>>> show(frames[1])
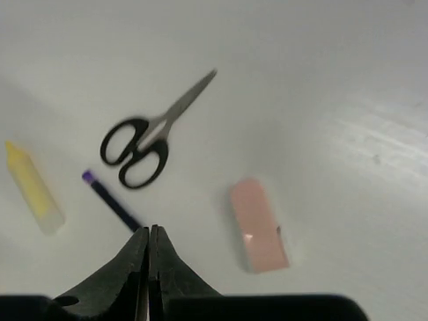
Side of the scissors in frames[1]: left.
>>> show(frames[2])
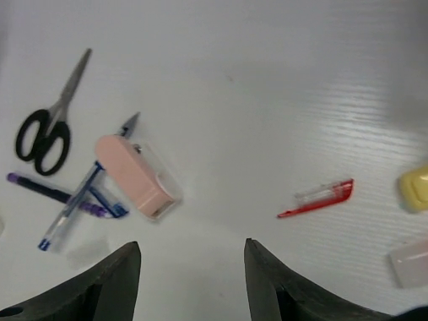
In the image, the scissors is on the left.
